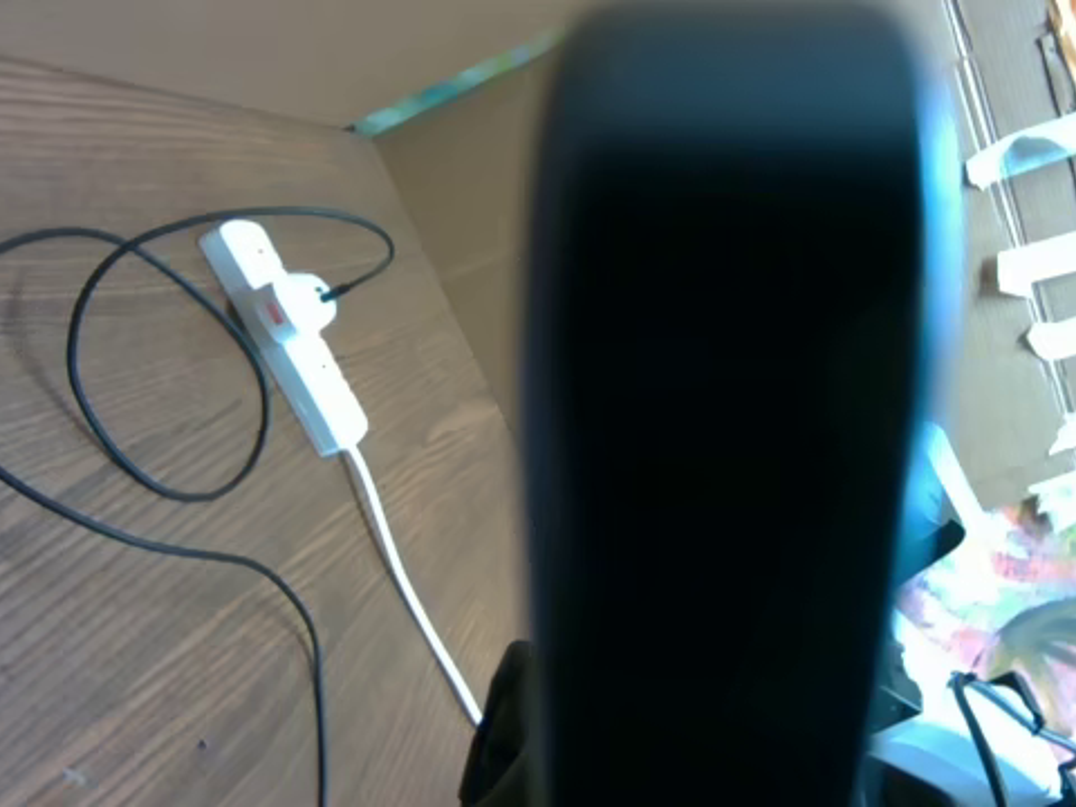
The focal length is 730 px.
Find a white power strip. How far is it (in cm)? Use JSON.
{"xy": [285, 312], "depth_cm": 57.7}
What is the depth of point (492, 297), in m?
1.060
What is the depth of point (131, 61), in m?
0.544
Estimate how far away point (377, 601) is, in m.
0.632
